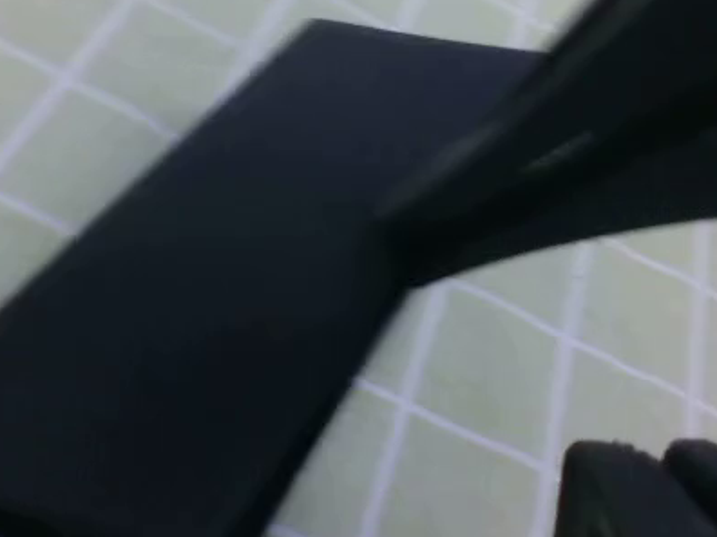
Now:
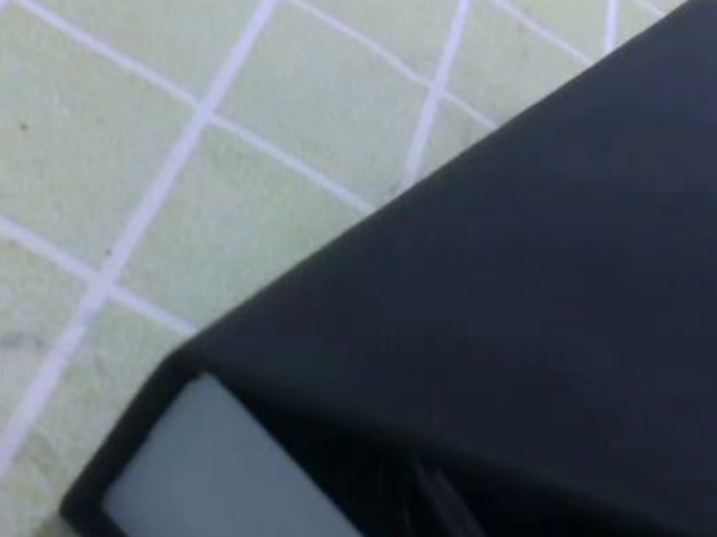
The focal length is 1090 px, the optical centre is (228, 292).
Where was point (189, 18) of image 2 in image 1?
out of view
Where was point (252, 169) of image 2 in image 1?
[11, 229]
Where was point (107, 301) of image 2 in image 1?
out of view
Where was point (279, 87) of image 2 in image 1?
[50, 162]
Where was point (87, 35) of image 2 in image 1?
out of view
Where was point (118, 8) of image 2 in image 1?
out of view
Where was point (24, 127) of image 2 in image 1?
out of view
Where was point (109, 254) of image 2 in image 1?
out of view
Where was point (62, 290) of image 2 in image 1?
out of view
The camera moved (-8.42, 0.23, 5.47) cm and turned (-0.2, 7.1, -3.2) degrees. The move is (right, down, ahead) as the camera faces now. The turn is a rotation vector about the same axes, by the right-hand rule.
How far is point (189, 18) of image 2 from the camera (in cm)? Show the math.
Same point in image 1: out of view, so can't triangulate
Estimated depth ≈ 20.6 cm
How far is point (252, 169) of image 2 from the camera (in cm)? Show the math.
Same point in image 1: (11, 229)
Lens distortion: small
With the camera's turn undone = (11, 229) rotated by (0.2, -7.1, 3.2) degrees = (-130, 207)
Parallax in x = -130 - 252 = -382 px
Pixels from centre = -130 - 228 = -358 px
Depth = (focal length × move right - pixels from centre × move ahead) / parallax = (1090 × (-8.42) - (-358) × 5.47) / (-382) = (-9177.8 - (-1958.26)) / (-382) = -7219.54 / (-382) = 18.9 cm
